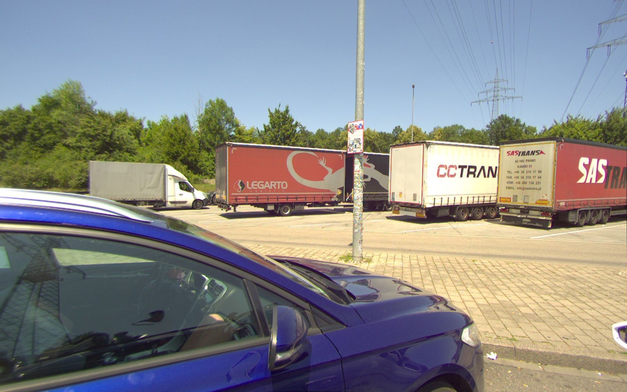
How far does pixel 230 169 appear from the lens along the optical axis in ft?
57.0

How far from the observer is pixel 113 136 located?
3712cm

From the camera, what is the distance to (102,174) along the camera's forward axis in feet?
67.1

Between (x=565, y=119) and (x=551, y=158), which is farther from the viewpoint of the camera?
(x=565, y=119)

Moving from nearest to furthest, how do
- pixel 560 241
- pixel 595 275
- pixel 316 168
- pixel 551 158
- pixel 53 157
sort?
pixel 595 275 < pixel 560 241 < pixel 551 158 < pixel 316 168 < pixel 53 157

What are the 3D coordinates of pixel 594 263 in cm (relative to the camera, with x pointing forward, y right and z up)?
(701, 608, -137)

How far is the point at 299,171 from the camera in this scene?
19.5 metres

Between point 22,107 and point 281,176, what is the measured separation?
42164 mm

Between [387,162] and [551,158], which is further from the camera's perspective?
[387,162]

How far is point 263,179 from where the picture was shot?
18303 millimetres

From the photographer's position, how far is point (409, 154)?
1649 cm

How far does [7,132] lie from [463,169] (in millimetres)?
48072

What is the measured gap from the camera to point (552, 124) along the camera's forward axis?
136 ft

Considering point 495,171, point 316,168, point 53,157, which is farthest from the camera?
point 53,157

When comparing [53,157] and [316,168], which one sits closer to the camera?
[316,168]

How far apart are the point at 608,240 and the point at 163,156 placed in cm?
3845

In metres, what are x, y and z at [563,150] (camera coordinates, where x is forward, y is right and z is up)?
(14.66, 11.31, 2.12)

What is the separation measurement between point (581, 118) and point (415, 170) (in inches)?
1413

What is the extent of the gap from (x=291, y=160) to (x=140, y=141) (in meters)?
32.6

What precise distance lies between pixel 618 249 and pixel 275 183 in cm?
1474

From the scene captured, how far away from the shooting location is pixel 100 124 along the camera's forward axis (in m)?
36.4

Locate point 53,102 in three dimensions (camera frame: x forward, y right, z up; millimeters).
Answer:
(43409, -35447, 12403)

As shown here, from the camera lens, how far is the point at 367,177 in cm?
2219
